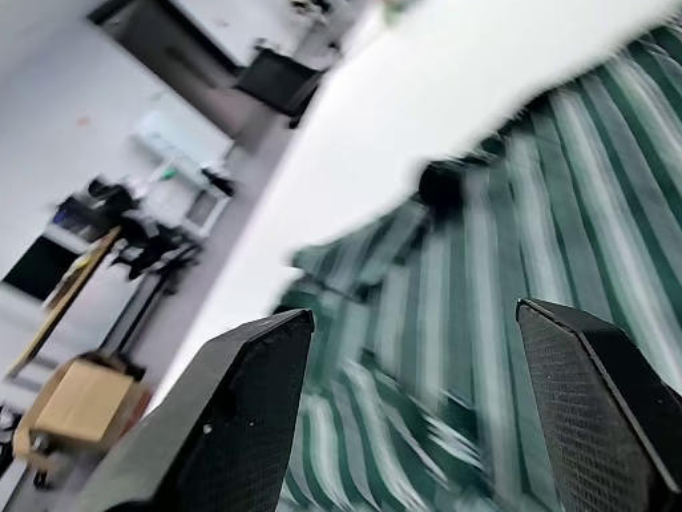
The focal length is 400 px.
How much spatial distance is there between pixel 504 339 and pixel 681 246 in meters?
0.093

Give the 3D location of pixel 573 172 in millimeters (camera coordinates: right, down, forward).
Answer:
(151, -54, 253)

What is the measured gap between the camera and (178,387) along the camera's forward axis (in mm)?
65

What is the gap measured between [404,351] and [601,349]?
0.209 m

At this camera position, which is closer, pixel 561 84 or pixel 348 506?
pixel 348 506

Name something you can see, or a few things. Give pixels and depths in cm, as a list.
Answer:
- shirt (586, 224): 22.0 cm

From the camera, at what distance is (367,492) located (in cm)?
21.5

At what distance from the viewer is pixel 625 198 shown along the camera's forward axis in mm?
212

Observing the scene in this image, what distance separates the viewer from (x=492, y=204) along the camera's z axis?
0.291m

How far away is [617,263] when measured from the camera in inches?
7.48

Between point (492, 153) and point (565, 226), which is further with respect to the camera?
point (492, 153)

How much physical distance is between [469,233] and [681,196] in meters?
0.126

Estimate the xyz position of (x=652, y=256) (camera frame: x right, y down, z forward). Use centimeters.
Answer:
(15.0, -0.1, 18.0)

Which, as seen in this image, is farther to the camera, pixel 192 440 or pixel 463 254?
pixel 463 254

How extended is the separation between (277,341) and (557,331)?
0.179ft

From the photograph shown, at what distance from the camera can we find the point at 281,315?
0.094m

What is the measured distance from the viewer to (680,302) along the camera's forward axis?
0.157 metres

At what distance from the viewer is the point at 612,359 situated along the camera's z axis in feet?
0.188
